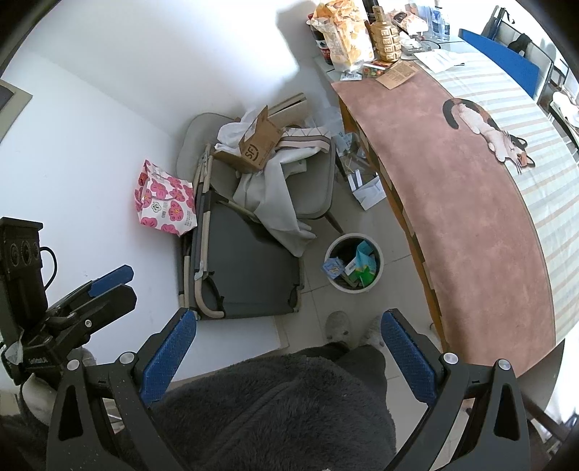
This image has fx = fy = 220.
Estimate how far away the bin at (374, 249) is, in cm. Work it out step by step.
True span ≈ 25.7 cm
Edges: (337, 238), (370, 289)
Span in the image = √((370 - 337)² + (289 - 238)²) = 61 px
Distance from the camera = focal length × true span / span in the image = 220 × 25.7 / 61 = 92.7 cm
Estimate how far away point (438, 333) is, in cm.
48.3
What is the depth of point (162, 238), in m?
0.668
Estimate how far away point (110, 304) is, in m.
0.101
